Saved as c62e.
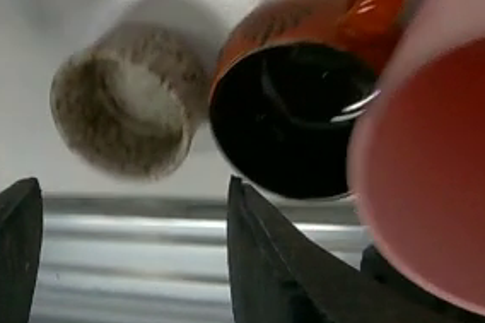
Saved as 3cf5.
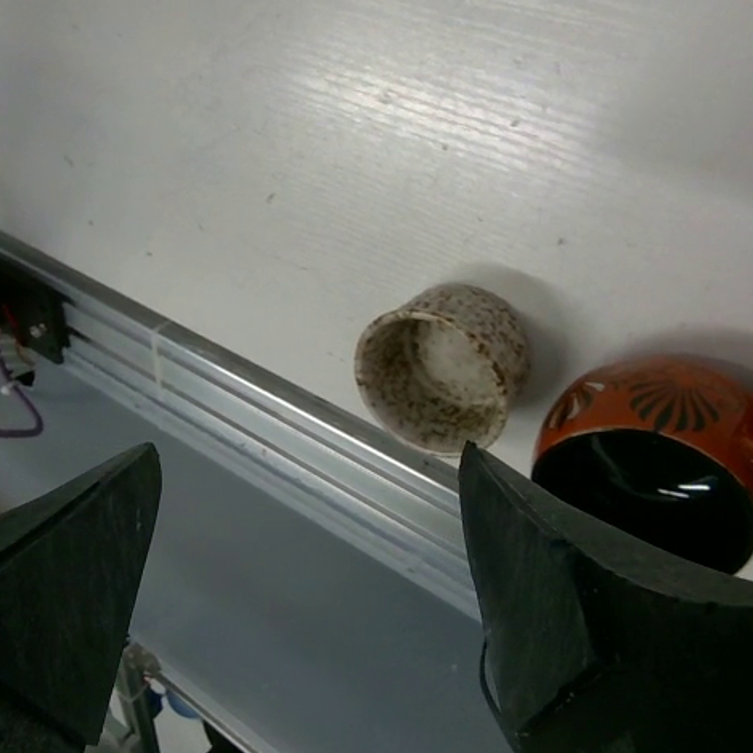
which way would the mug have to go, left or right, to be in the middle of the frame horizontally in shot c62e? right
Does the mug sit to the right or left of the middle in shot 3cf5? right
